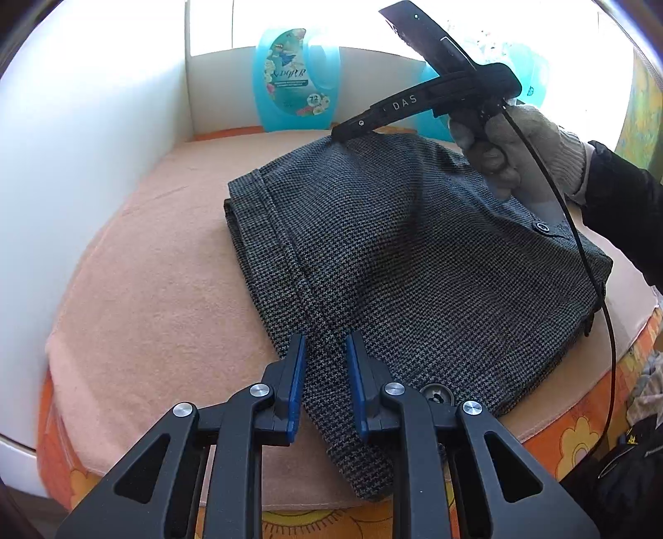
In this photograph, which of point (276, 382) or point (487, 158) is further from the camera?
point (487, 158)

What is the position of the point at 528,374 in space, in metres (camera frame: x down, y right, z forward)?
(0.057, 0.117, 0.105)

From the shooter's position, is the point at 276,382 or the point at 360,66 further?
the point at 360,66

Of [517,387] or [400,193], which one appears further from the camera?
[400,193]

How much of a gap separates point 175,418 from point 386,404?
6.6 cm

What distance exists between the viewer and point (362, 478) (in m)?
0.083

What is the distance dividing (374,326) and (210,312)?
0.101 metres

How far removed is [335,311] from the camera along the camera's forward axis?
0.438ft

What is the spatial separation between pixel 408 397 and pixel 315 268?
0.094 metres

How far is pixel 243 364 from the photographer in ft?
0.423

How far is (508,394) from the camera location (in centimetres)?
9.9

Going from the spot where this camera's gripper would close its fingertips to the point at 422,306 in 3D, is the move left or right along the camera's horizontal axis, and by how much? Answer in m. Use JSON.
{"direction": "right", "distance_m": 0.056}

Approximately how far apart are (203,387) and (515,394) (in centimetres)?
17.0

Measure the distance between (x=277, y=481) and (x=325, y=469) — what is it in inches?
0.92

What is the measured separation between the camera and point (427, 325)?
0.436 feet

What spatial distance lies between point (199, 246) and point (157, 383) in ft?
0.384

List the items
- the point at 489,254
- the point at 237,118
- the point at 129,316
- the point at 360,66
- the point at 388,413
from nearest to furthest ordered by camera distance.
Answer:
the point at 388,413, the point at 129,316, the point at 489,254, the point at 360,66, the point at 237,118

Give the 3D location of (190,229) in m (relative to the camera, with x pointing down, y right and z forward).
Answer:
(-0.041, -0.124, 0.207)

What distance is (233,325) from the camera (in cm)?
14.5

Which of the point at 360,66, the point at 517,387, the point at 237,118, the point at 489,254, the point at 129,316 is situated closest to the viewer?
the point at 517,387

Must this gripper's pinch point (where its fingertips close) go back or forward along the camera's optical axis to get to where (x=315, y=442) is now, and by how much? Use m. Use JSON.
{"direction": "back", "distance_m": 0.027}

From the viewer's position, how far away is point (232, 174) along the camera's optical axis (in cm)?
28.4

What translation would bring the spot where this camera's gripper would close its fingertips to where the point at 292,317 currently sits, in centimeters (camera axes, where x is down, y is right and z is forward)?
(-1.2, -1.8, 0.4)

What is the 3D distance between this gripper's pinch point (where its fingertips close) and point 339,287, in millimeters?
30

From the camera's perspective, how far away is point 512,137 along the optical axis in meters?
0.132

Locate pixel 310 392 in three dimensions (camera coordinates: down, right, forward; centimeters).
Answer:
(5.4, -0.7, 10.9)

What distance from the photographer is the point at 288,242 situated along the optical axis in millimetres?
161
